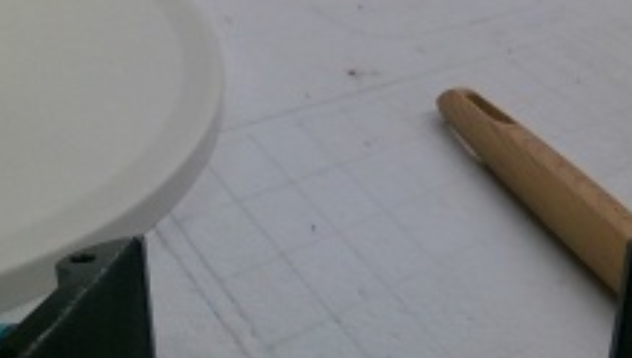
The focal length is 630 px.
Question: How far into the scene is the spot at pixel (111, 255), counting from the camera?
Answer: 92 millimetres

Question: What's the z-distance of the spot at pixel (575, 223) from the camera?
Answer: 189 millimetres

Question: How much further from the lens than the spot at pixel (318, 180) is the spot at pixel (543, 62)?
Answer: 91 millimetres

